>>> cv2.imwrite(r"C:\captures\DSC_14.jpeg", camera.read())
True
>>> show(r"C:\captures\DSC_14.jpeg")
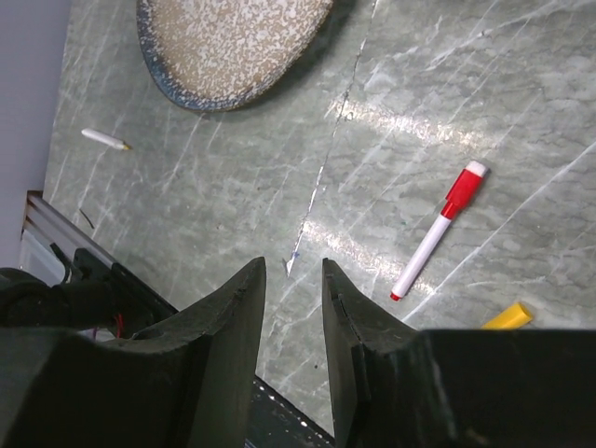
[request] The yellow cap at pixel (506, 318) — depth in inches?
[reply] 9.0 inches.
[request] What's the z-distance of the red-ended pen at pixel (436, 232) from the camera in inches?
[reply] I'd estimate 9.9 inches.
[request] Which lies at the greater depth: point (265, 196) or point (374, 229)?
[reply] My answer is point (265, 196).
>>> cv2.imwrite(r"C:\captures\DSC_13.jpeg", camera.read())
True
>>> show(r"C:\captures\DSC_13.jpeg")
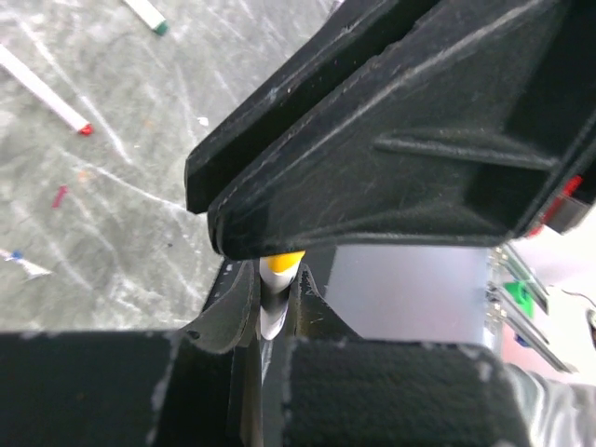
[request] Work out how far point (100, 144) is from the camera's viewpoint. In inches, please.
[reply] Somewhere near 10.5 inches.
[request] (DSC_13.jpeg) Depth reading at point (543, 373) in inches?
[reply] 34.8 inches.
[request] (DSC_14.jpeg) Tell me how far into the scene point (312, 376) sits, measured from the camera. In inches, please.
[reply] It's roughly 12.6 inches from the lens.
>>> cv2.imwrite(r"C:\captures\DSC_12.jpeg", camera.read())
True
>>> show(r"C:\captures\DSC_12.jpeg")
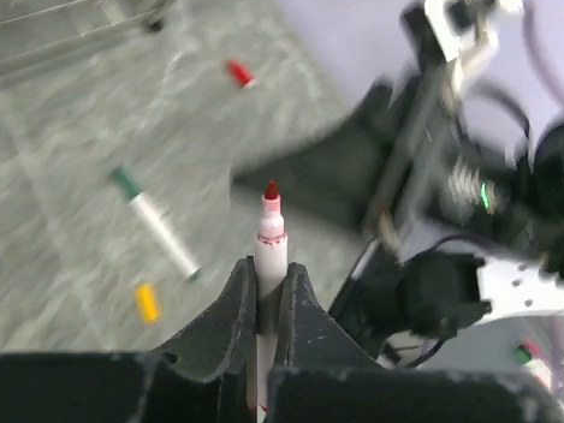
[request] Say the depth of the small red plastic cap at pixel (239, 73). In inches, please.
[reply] Looks like 22.1 inches.
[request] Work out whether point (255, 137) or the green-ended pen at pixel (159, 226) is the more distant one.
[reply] Point (255, 137) is more distant.
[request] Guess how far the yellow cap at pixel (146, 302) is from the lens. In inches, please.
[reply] Estimated at 15.7 inches.
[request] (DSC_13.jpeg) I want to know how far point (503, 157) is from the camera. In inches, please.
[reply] Looks like 3.2 inches.
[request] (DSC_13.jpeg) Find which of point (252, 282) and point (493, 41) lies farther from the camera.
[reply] Point (252, 282) lies farther out.
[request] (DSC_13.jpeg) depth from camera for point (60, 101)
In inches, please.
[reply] Somewhere near 9.8 inches.
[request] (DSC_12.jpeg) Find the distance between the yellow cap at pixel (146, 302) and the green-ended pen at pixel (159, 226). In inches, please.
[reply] Around 2.8 inches, point to point.
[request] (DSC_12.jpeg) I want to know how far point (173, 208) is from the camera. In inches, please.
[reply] Estimated at 17.9 inches.
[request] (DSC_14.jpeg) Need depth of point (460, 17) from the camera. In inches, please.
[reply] About 9.7 inches from the camera.
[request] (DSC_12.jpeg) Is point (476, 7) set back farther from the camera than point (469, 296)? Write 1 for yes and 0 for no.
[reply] 0
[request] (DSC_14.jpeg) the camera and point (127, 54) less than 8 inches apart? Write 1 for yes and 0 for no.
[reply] 0
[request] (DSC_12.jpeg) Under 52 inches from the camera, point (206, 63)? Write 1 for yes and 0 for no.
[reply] 1
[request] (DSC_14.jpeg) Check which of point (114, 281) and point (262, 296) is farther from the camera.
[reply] Point (114, 281) is the farther one.
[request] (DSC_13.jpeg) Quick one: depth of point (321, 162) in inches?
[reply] It's roughly 2.5 inches from the lens.
